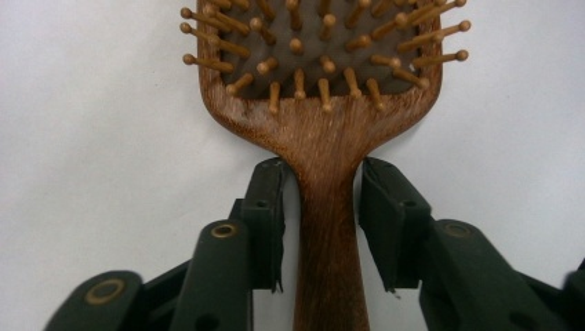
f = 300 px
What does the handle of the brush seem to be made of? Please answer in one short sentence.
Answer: The handle seems to be made of brown wood.
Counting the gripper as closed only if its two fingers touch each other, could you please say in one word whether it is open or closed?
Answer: Open
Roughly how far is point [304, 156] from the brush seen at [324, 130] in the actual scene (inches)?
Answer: About 0.4 inches.
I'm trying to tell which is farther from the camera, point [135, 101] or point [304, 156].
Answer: Point [135, 101], by depth.
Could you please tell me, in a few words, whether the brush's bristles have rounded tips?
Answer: Yes, they do.
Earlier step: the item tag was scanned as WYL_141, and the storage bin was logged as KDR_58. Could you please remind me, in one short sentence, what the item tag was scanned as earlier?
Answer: The item tag was scanned as WYL_141.
